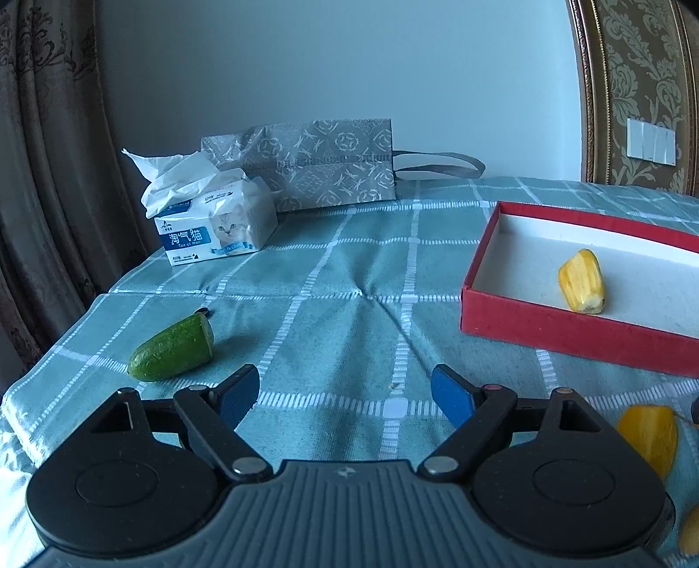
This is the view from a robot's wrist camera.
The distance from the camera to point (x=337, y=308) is 10 inches.
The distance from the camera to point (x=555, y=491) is 2 inches.
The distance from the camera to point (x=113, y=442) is 2 inches.
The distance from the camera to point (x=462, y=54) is 20 inches.
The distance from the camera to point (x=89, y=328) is 11 inches.
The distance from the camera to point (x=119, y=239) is 31 inches.
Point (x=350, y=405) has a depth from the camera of 7 inches.
